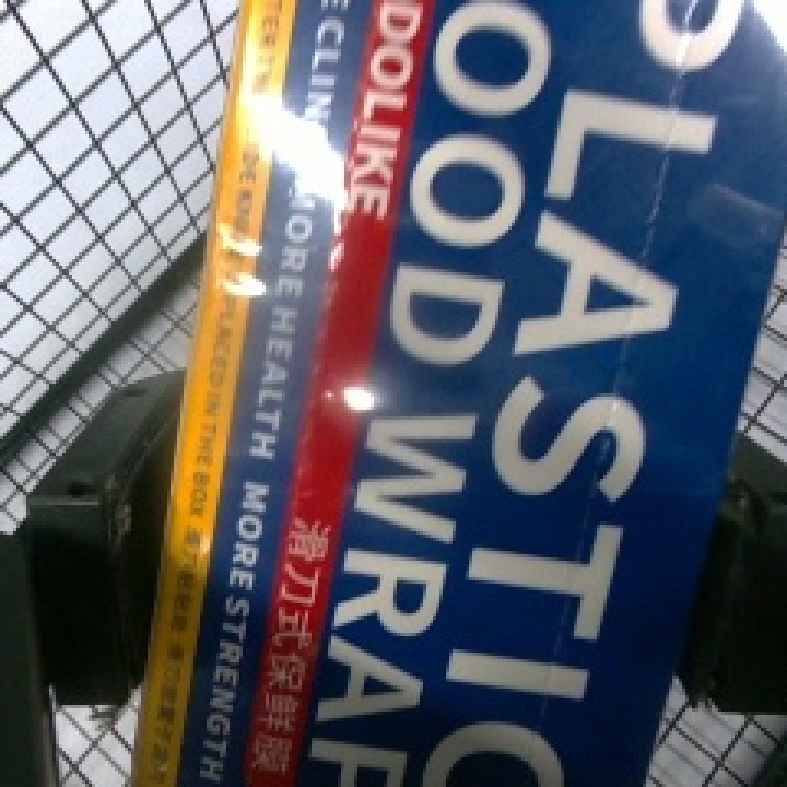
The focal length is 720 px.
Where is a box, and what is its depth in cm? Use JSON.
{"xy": [509, 165], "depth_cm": 5.7}
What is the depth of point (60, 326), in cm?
19.9
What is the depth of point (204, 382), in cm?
6.2
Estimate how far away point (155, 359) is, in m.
0.210
